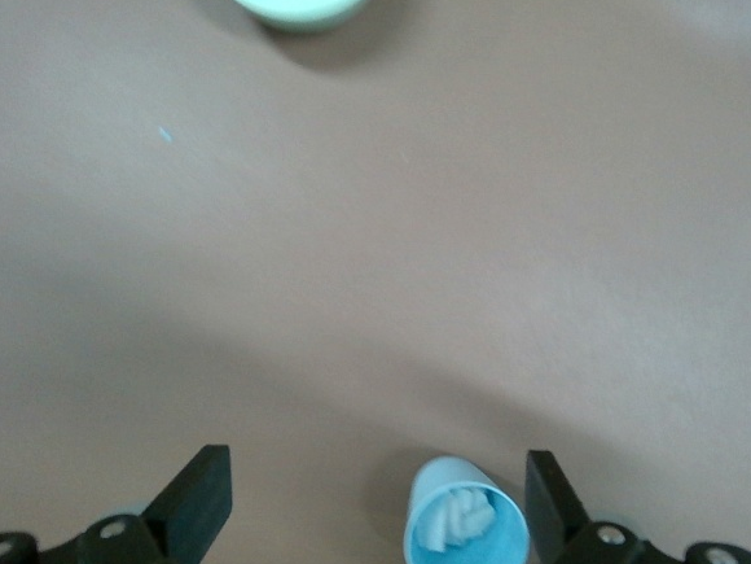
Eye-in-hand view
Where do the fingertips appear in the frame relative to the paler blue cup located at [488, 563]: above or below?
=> Above
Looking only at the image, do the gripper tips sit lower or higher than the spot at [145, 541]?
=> Higher
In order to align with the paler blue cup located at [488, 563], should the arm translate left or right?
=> Right
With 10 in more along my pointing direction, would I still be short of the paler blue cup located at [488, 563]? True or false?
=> False
